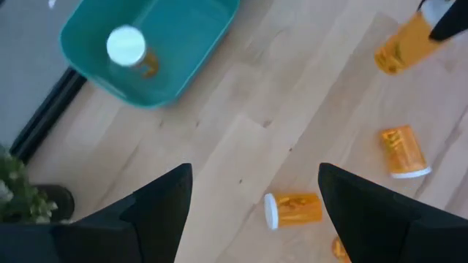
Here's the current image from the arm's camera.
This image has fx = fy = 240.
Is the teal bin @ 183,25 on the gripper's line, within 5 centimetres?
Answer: no
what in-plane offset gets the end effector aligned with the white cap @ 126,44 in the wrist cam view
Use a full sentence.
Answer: Pointing the fingers straight at the white cap @ 126,44 calls for a shift of 13.8 centimetres to the left and 5.9 centimetres up.
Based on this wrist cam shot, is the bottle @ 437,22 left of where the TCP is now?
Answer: no
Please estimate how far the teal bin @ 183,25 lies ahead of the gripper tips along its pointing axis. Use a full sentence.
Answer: Along the gripper's pointing direction, the teal bin @ 183,25 lies ahead of the fingertips by 28.1 centimetres.
